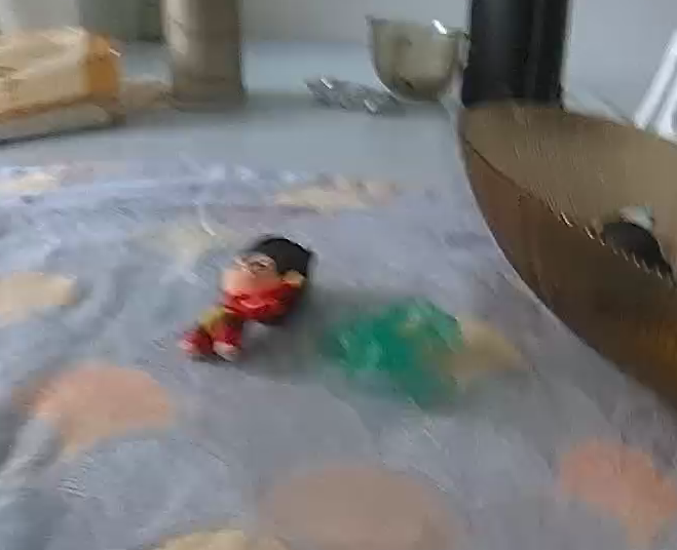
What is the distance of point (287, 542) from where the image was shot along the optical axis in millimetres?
163

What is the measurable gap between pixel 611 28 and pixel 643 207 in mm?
771

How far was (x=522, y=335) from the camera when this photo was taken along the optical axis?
0.27m

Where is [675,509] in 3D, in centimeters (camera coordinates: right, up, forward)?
(12.5, -7.0, 19.3)

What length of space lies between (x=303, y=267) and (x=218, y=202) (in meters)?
0.12

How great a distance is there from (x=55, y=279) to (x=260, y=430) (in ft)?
0.45

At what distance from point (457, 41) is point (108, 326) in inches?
20.94

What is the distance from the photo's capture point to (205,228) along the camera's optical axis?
0.33 metres

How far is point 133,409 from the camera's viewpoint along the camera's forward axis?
20.3 cm

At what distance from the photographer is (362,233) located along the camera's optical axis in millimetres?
340

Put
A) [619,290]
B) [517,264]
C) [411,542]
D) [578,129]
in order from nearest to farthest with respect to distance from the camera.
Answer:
[411,542]
[619,290]
[517,264]
[578,129]

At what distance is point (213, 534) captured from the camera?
6.36 inches

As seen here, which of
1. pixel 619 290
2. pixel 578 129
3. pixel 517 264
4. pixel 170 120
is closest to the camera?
pixel 619 290

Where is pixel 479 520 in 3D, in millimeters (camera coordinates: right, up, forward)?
(45, -70, 178)

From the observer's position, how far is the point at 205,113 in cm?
55.0

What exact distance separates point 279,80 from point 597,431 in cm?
56.5

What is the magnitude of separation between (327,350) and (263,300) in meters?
0.03

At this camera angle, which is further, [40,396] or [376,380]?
[376,380]

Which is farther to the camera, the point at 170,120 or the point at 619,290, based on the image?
the point at 170,120

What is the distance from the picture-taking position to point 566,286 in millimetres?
221

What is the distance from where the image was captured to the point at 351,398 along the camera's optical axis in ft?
0.72

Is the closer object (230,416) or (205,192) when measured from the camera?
(230,416)

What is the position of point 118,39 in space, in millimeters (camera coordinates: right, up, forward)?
(-328, 409, 965)
